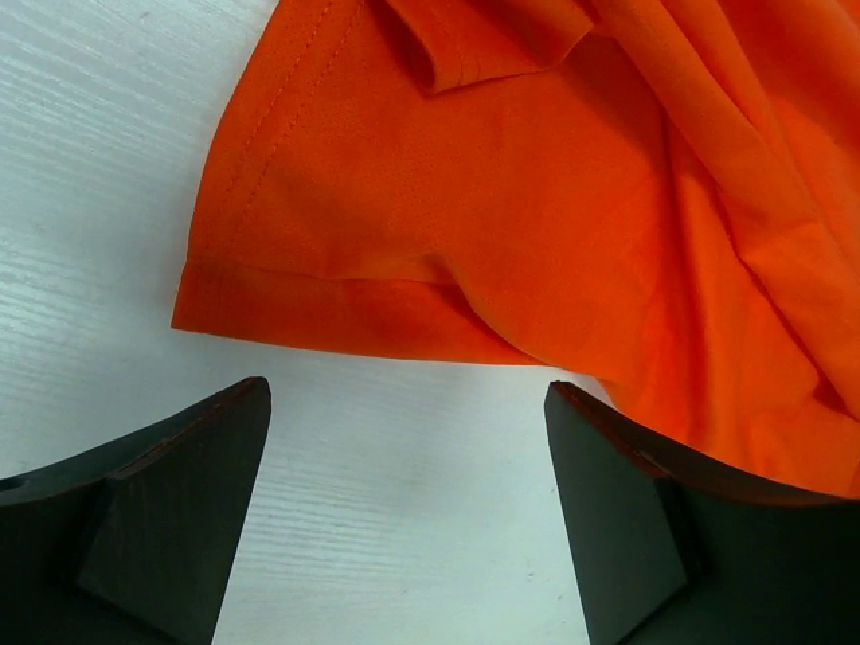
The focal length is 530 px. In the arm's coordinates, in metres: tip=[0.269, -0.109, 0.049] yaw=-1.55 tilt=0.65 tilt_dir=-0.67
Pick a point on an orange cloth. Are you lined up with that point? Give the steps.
Orange cloth: at (608, 188)
Spot straight below the gripper: (369, 351)
Gap right in the picture ≈ 0.092 m
Gap up in the picture ≈ 0.048 m
Picture right, in the arm's axes = (cos(yaw), sin(yaw)) = (cos(-1.55), sin(-1.55)) = (0.021, -1.000)
Picture up, in the arm's axes = (-sin(yaw), cos(yaw)) = (1.000, 0.021)
Move = gap right * picture right + gap up * picture up = 0.092 * (0.021, -1.000) + 0.048 * (1.000, 0.021) = (0.050, -0.091) m
Goal = tip + move = (0.269, -0.109) + (0.050, -0.091) = (0.319, -0.200) m
Distance to move = sqrt(0.050^2 + (-0.091)^2) = 0.104 m
Lined up (within 0.02 m)? 0.104 >= 0.02, so no
